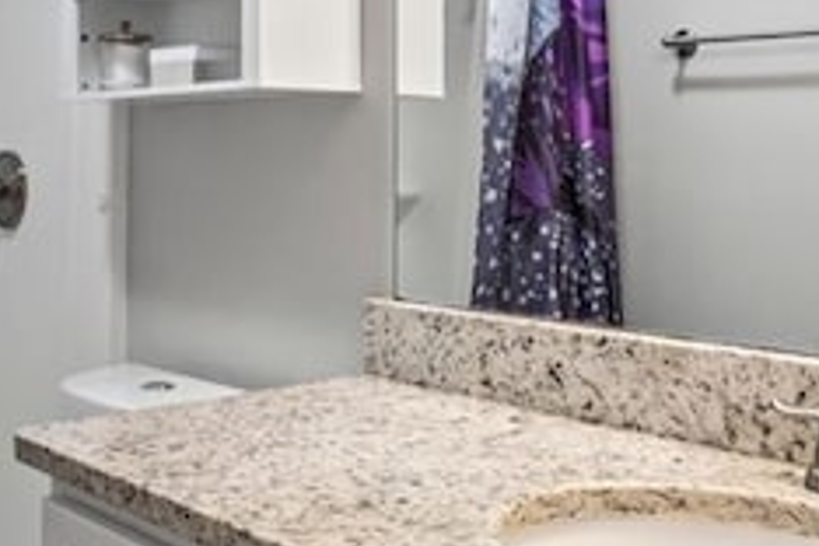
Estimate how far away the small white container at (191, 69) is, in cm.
165.2
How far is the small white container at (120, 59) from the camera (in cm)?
177.3
